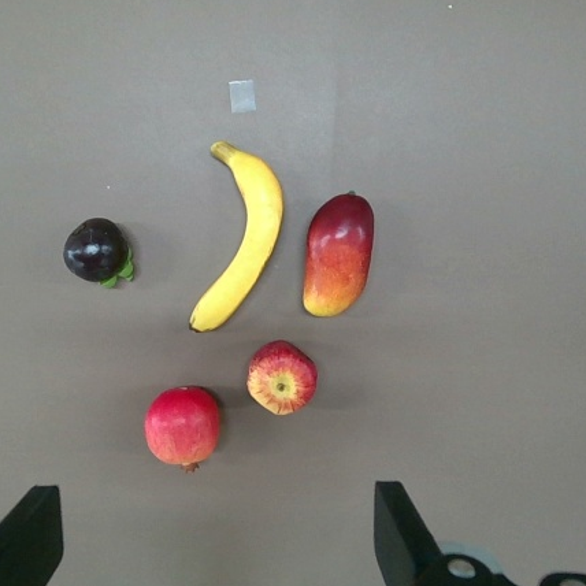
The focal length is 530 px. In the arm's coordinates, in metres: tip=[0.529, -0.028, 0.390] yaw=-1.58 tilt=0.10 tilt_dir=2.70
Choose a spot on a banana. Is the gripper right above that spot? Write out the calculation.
Banana: at (247, 234)
Spot straight below the gripper: (260, 286)
Offset right in the image ≈ -0.012 m
Offset up in the image ≈ 0.057 m
Image right, in the arm's axes = (cos(yaw), sin(yaw)) = (cos(-1.58), sin(-1.58)) = (-0.009, -1.000)
Image up, in the arm's axes = (-sin(yaw), cos(yaw)) = (1.000, -0.009)
Move = offset right × image right + offset up × image up = -0.012 × (-0.009, -1.000) + 0.057 × (1.000, -0.009) = (0.057, 0.011) m
Target = tip + move = (0.529, -0.028) + (0.057, 0.011) = (0.586, -0.017) m
Length of the move = √(0.057² + 0.011²) = 0.058 m
Lined up (within 0.02 m)? 0.058 ≥ 0.02, so no
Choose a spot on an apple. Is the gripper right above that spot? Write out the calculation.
Apple: at (281, 378)
Spot straight below the gripper: (260, 286)
Offset right in the image ≈ 0.020 m
Offset up in the image ≈ -0.079 m
Image right, in the arm's axes = (cos(yaw), sin(yaw)) = (cos(-1.58), sin(-1.58)) = (-0.009, -1.000)
Image up, in the arm's axes = (-sin(yaw), cos(yaw)) = (1.000, -0.009)
Move = offset right × image right + offset up × image up = 0.020 × (-0.009, -1.000) + (-0.079) × (1.000, -0.009) = (-0.079, -0.019) m
Target = tip + move = (0.529, -0.028) + (-0.079, -0.019) = (0.450, -0.047) m
Length of the move = √((-0.079)² + (-0.019)²) = 0.081 m
Lined up (within 0.02 m)? 0.081 ≥ 0.02, so no
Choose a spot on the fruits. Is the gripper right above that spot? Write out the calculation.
Fruits: at (182, 427)
Spot straight below the gripper: (260, 286)
Offset right in the image ≈ -0.077 m
Offset up in the image ≈ -0.128 m
Image right, in the arm's axes = (cos(yaw), sin(yaw)) = (cos(-1.58), sin(-1.58)) = (-0.009, -1.000)
Image up, in the arm's axes = (-sin(yaw), cos(yaw)) = (1.000, -0.009)
Move = offset right × image right + offset up × image up = -0.077 × (-0.009, -1.000) + (-0.128) × (1.000, -0.009) = (-0.127, 0.078) m
Target = tip + move = (0.529, -0.028) + (-0.127, 0.078) = (0.402, 0.050) m
Length of the move = √((-0.127)² + 0.078²) = 0.149 m
Lined up (within 0.02 m)? 0.149 ≥ 0.02, so no
